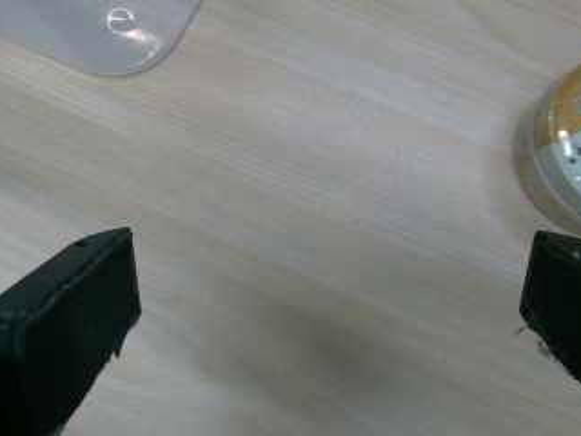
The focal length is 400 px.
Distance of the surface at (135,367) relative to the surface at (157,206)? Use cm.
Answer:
~6.1 centimeters
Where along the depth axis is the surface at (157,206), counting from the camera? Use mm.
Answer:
~159 millimeters
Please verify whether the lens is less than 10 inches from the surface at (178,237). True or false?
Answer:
true
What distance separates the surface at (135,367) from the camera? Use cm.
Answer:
~14.4 centimeters
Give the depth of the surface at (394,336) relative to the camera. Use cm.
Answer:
~14.7 centimeters
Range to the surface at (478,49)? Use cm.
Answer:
~17.6 centimeters
